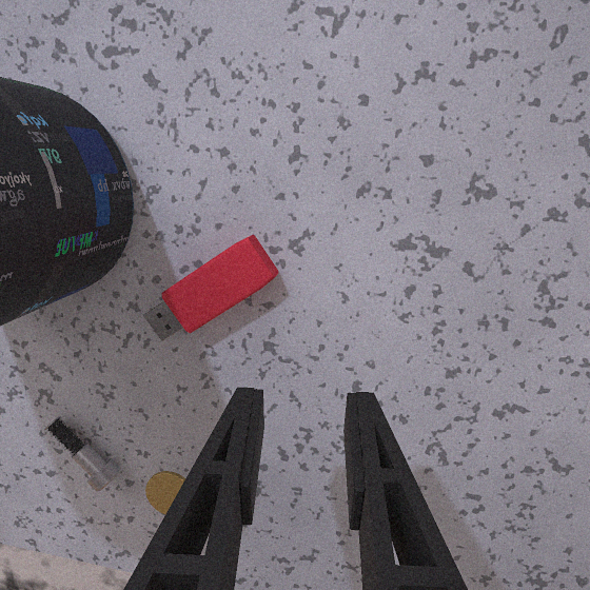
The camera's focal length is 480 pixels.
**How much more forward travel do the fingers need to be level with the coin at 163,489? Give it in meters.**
That'd be 0.034 meters.

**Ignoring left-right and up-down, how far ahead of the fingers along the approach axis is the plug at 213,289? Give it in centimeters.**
Close to 4.8 centimeters.

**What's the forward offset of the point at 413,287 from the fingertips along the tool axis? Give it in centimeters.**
5.1 centimeters ahead.

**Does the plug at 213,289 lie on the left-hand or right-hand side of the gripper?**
I'd say left.

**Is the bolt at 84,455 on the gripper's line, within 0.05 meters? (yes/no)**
No.

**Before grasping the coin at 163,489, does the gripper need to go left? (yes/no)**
Yes.

